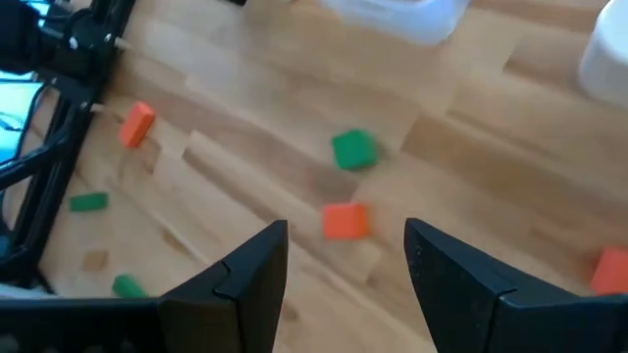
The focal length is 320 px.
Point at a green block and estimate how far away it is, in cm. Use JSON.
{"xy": [354, 145], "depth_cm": 27.6}
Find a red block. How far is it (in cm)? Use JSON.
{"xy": [609, 282], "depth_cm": 20.7}
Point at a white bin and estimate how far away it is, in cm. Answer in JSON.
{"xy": [422, 20], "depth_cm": 23.3}
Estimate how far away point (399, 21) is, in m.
0.252
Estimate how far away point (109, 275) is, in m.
0.459
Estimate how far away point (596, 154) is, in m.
0.224
